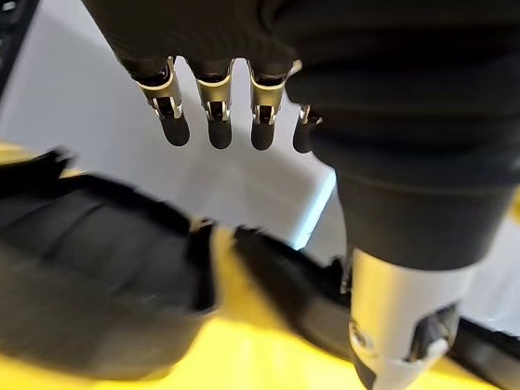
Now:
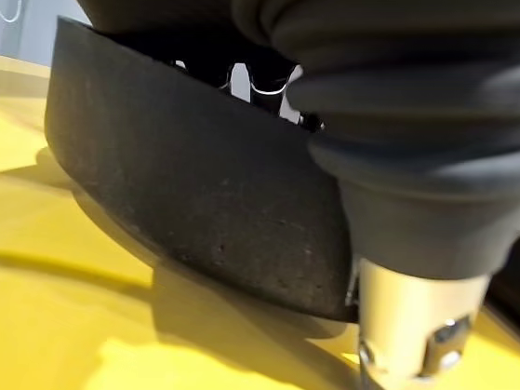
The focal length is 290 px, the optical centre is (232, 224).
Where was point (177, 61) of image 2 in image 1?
on the gripper
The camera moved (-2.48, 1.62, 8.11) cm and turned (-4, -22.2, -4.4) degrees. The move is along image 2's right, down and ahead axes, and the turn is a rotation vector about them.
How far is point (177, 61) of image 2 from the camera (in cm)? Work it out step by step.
In image 1: it moves with the camera, so can't triangulate
Depth ≈ 10.6 cm
